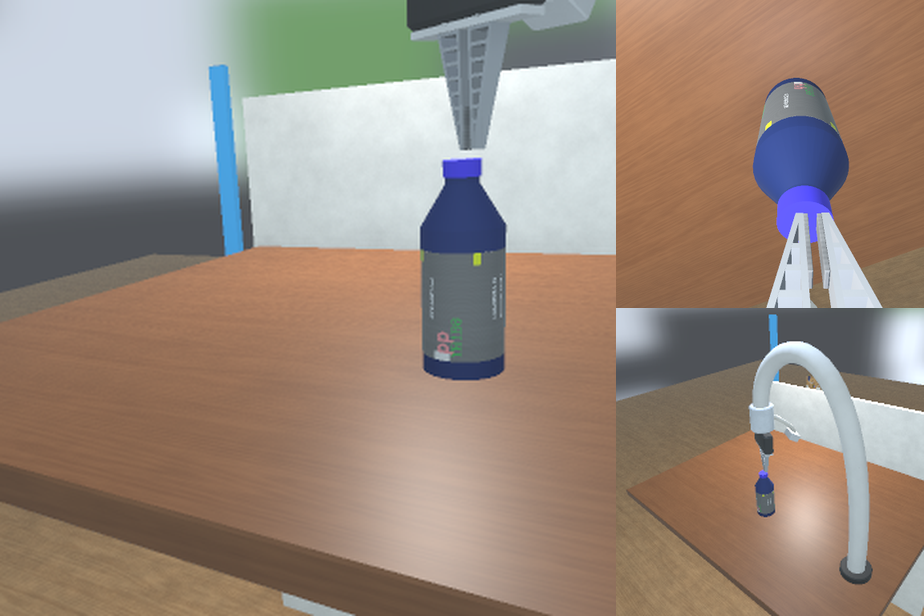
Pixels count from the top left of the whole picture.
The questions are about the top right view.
The front-to-back separation from the spot at 803,160 back to the spot at 828,68 is 11 centimeters.
Between the spot at 801,3 and the bottle at pixel 799,153, the one that comes first in depth is the bottle at pixel 799,153.
The camera is separated from the spot at 682,124 by 31 centimeters.
As far as I can tell, the spot at 663,70 is 28 centimeters from the camera.
